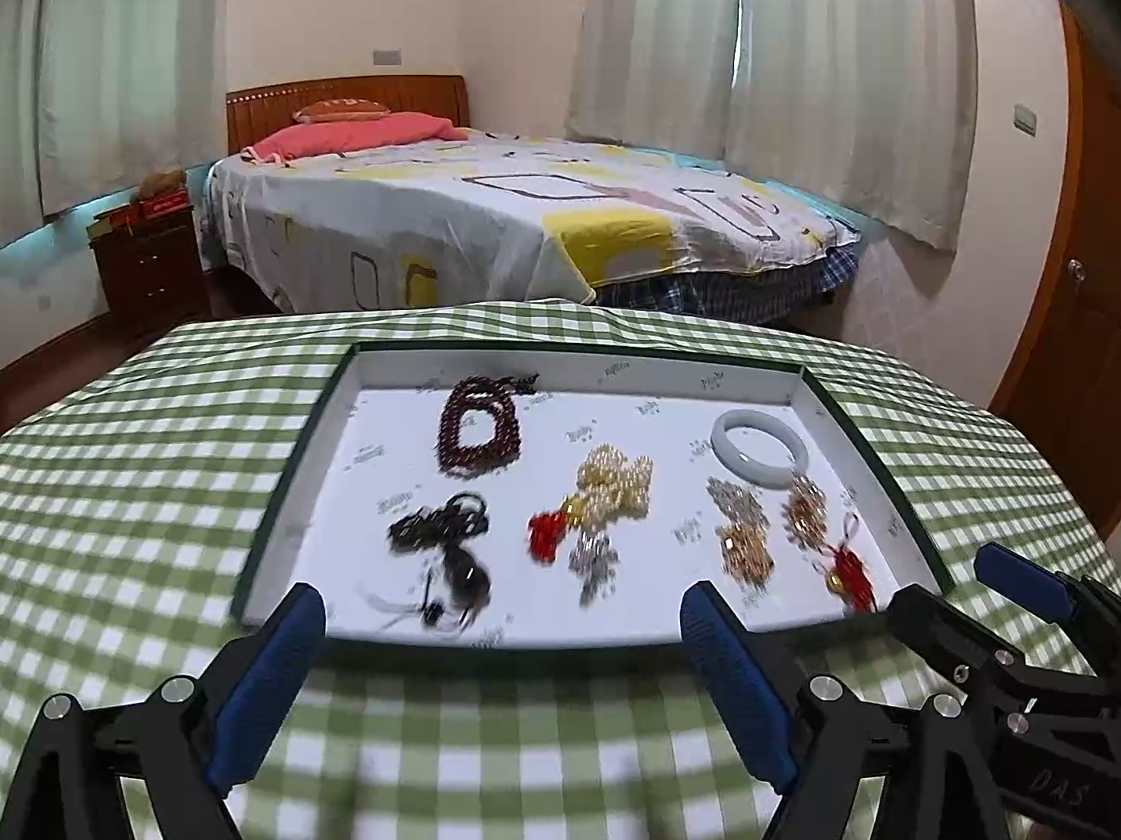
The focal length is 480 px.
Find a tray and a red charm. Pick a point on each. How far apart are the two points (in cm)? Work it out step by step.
Tray: at (362, 465), depth ~ 26.2 cm
Red charm: at (549, 528), depth ~ 22.1 cm
Offset in the image plane ~ 10.4 cm
Depth offset = 26.2 - 22.1 = 4.1 cm
Total distance = sqrt(offset in the image plane**2 + depth offset**2) = sqrt(10.4**2 + 4.1**2) = 11.2 cm
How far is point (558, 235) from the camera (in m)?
0.461
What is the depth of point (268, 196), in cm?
105.3
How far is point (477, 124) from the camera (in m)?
2.275
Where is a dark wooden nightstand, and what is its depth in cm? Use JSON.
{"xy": [149, 263], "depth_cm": 140.1}
